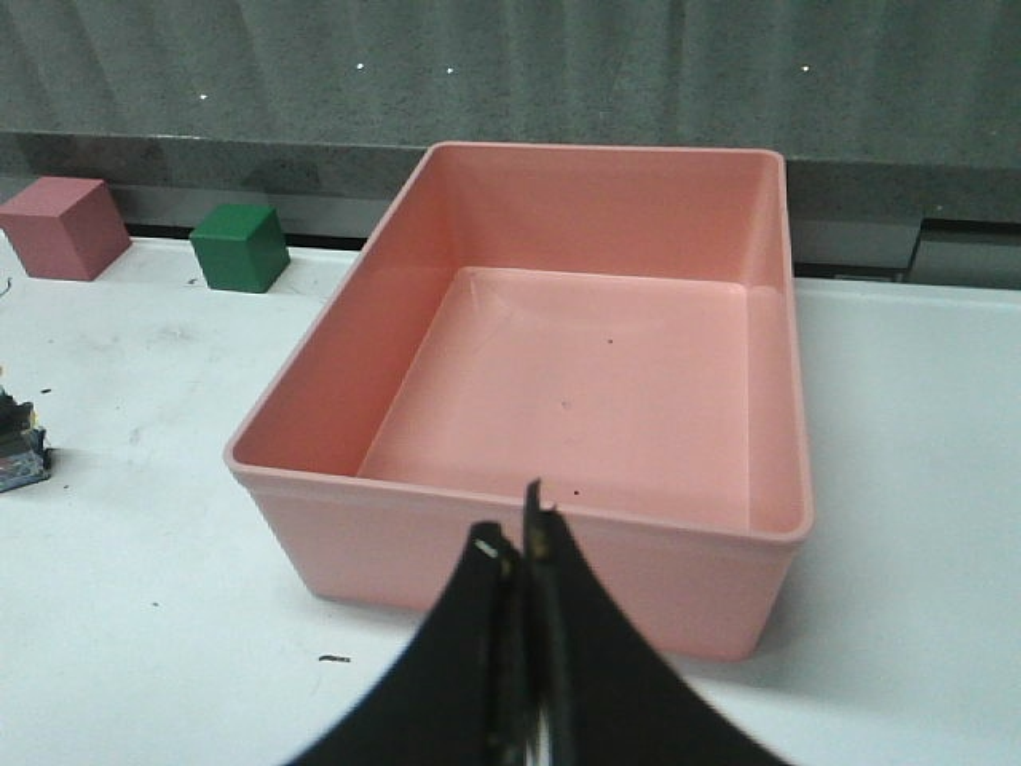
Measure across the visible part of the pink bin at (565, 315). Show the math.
Physical size ≈ 23.8 cm
Edge pixels: (265, 393), (801, 405)
Apparent size = √((801 - 265)² + (405 - 393)²) = 536 px
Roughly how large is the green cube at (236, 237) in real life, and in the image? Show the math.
Physical size ≈ 7.1 cm
Edge pixels: (227, 205), (252, 291)
Apparent size = √((252 - 227)² + (291 - 205)²) = 90 px
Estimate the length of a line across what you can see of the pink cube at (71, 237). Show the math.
Physical size ≈ 9.0 cm
Edge pixels: (38, 181), (94, 276)
Apparent size = √((94 - 38)² + (276 - 181)²) = 110 px
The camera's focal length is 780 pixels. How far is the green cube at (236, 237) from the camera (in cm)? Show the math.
Distance = focal length · physical size / apparent size = 780 · 7.1 / 90 = 61.5 cm
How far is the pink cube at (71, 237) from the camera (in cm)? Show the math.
Distance = focal length · physical size / apparent size = 780 · 9.0 / 110 = 63.8 cm
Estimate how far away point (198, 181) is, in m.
0.643
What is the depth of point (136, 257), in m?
0.669
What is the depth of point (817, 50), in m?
0.672
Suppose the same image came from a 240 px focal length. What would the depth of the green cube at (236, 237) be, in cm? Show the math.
Distance = focal length · physical size / apparent size = 240 · 7.1 / 90 = 18.9 cm
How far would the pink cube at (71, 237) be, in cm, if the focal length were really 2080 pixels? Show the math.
Distance = focal length · physical size / apparent size = 2080 · 9.0 / 110 = 170.2 cm
